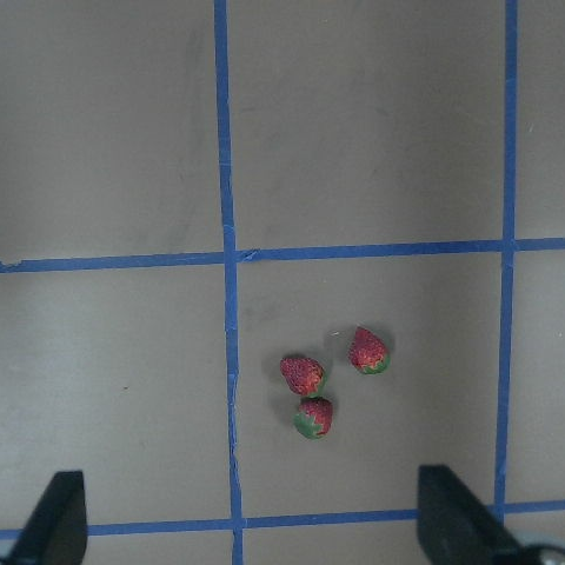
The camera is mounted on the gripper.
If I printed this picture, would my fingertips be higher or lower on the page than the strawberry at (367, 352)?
lower
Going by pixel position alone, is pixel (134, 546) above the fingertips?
no
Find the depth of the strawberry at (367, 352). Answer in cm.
44.4 cm
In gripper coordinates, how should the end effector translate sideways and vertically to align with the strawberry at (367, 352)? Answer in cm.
right: 11.6 cm, down: 2.7 cm
